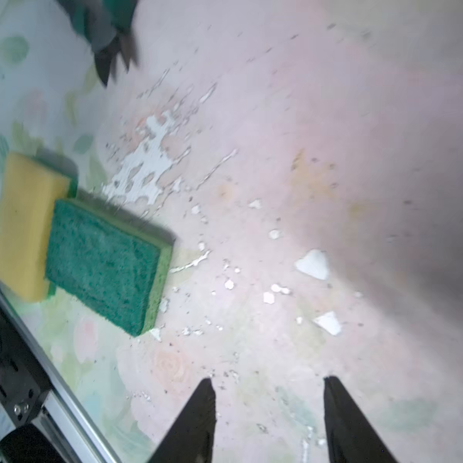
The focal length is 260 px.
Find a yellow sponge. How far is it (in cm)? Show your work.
Pixel: (33, 185)
Edges: (11, 289), (43, 164)
Apparent size = sqrt((43 - 11)^2 + (289 - 164)^2) = 129 px
True size ≈ 11.8 cm
Depth = focal length * true size / apparent size = 260 * 11.8 / 129 = 23.8 cm
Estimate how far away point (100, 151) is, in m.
0.227
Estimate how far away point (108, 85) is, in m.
0.219
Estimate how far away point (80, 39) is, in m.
0.227
